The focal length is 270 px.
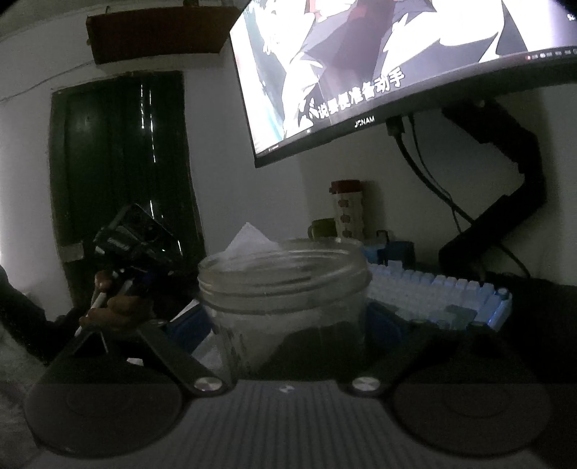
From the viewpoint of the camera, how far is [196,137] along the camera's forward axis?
1351 millimetres

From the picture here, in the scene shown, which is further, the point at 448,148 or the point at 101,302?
the point at 448,148

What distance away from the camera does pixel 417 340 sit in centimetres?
7.6

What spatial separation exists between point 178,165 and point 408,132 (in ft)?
3.920

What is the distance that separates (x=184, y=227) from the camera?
1.376 metres

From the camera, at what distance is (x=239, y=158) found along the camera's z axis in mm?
1334

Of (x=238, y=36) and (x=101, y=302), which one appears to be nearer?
(x=101, y=302)

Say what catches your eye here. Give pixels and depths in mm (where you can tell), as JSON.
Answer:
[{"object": "lit monitor", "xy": [397, 65], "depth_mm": 225}, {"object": "backlit white keyboard", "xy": [440, 292], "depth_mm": 326}, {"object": "tumbler", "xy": [346, 209], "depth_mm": 656}, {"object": "clear glass jar", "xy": [285, 289]}, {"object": "green mug", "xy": [323, 227], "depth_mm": 751}]

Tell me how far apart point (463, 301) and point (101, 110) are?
1698 mm

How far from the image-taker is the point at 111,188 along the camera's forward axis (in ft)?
3.905

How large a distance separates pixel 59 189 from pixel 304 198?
50.33 inches

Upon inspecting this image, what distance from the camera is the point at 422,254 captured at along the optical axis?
0.560 meters

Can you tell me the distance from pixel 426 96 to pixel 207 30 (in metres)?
1.437

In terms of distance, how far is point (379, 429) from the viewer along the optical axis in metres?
0.043

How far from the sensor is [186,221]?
137.7 centimetres

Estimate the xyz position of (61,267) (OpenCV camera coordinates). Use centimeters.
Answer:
(-120.3, 14.2, 105.6)

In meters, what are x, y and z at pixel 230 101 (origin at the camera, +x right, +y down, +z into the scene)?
(-0.312, -0.748, 1.302)

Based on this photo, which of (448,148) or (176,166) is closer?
(448,148)
